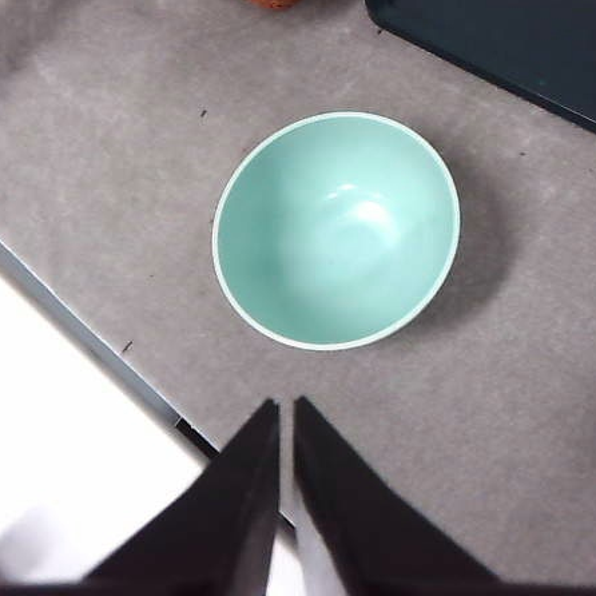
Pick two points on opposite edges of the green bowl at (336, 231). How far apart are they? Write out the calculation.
Actual size: about 11.9 cm
Opposite edges: (213, 231), (459, 231)
Size in the image = 459 - 213 = 246 px
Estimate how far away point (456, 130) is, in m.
0.34
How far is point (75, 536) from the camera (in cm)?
33.9
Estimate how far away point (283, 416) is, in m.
0.32
